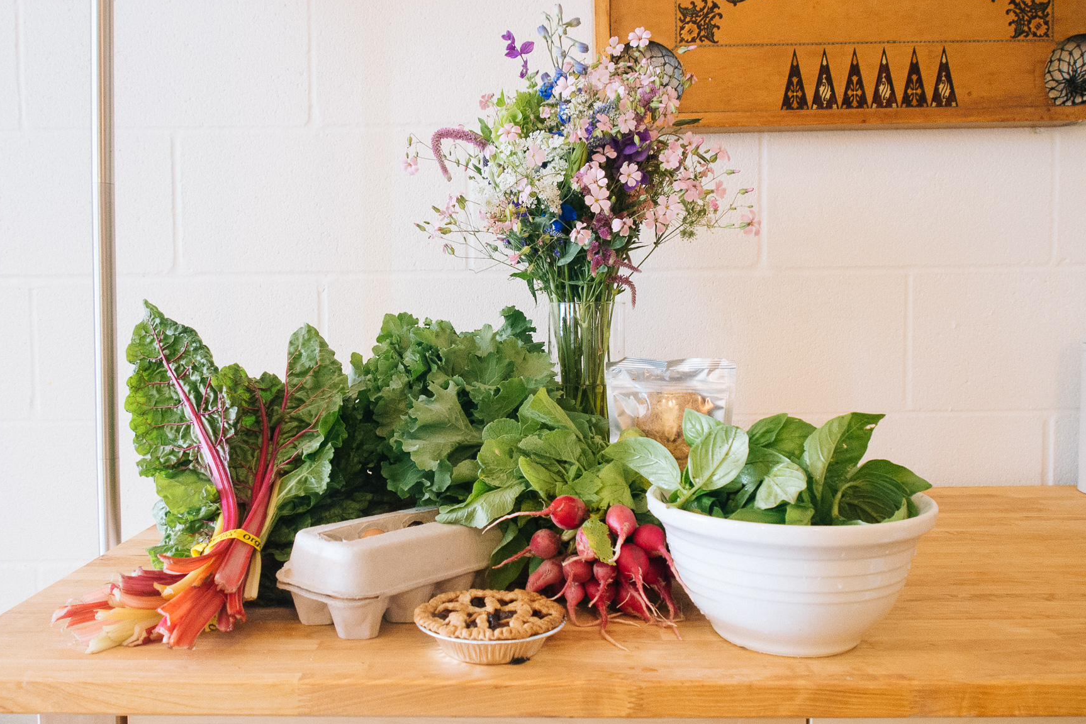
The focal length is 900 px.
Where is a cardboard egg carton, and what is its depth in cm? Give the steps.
Location: (381, 567)
Opposite edges: (283, 587), (499, 540)
Size in the image = sqrt((499 - 283)^2 + (587 - 540)^2) = 221 px
Real size ≈ 18.7 cm
Distance = focal length * real size / size in the image = 900 * 18.7 / 221 = 76.2 cm
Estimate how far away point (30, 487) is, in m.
1.292
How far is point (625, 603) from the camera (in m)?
0.781
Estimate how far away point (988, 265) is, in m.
1.247
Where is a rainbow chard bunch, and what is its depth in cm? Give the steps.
Location: (211, 478)
Opposite edges: (143, 641), (302, 327)
Size in the image = sqrt((302 - 143)^2 + (641 - 327)^2) = 352 px
Real size ≈ 32.6 cm
Distance = focal length * real size / size in the image = 900 * 32.6 / 352 = 83.4 cm
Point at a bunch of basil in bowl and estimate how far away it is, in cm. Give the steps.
Location: (785, 526)
Opposite edges: (606, 453), (903, 576)
Size in the image = sqrt((903 - 606)^2 + (576 - 453)^2) = 321 px
Real size ≈ 24.5 cm
Distance = focal length * real size / size in the image = 900 * 24.5 / 321 = 68.7 cm
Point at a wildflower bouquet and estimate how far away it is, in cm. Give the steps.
Location: (580, 181)
Opposite edges: (565, 389), (614, 38)
Size in the image = sqrt((614 - 565)^2 + (389 - 38)^2) = 354 px
Real size ≈ 36.0 cm
Distance = focal length * real size / size in the image = 900 * 36.0 / 354 = 91.5 cm
